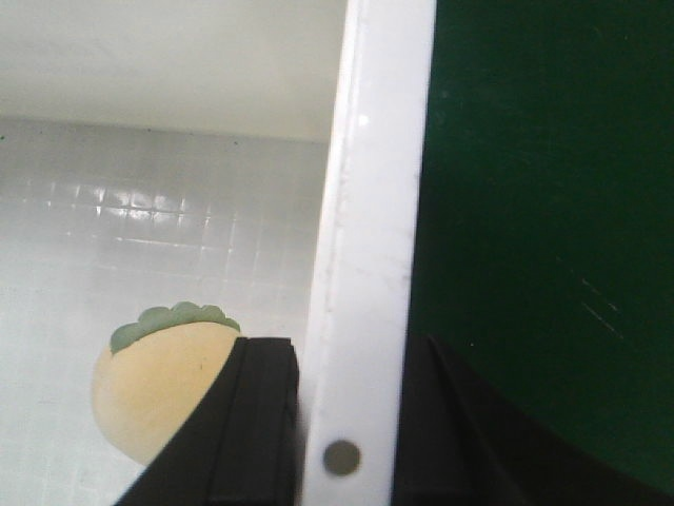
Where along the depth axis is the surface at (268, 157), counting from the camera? around 0.323 m
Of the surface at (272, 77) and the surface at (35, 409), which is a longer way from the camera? the surface at (35, 409)
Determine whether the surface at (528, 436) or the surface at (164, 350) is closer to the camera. the surface at (528, 436)
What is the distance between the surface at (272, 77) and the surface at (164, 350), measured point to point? around 0.147 m
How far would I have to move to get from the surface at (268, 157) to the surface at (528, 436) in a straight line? around 0.266 m
